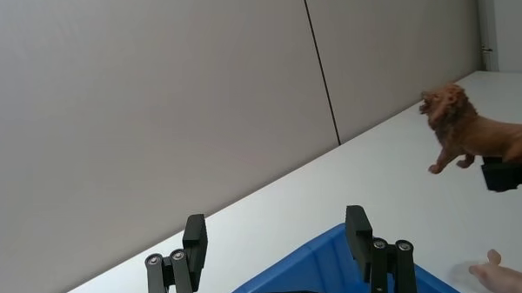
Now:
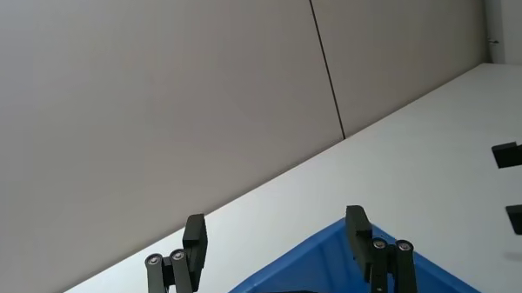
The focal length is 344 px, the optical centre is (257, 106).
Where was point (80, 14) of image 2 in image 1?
[76, 18]
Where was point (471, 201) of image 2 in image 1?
[466, 208]
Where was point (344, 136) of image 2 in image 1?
[340, 142]
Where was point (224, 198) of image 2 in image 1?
[218, 204]
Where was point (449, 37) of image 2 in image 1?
[444, 45]
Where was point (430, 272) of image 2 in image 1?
[424, 280]
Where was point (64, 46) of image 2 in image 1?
[59, 50]
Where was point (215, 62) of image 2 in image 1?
[211, 67]
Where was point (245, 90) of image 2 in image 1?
[241, 96]
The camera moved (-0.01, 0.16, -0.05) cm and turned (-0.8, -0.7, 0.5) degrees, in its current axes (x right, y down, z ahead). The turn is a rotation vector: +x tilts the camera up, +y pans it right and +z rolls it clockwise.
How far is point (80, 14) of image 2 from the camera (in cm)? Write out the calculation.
Same point in image 1: (76, 18)
Lens distortion: small
Corrected for the turn = (76, 18) rotated by (0.8, 0.7, -0.5) degrees = (80, 15)
Parallax in y = 15 - 14 = 1 px, too small to triangulate
Depth by eye ≈ 44.5 cm
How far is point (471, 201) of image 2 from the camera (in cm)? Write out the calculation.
Same point in image 1: (466, 208)
Lens distortion: small
Corrected for the turn = (466, 208) rotated by (0.8, 0.7, -0.5) degrees = (472, 202)
Parallax in x = 472 - 471 = 1 px, too small to triangulate
Depth by eye ≈ 41.5 cm
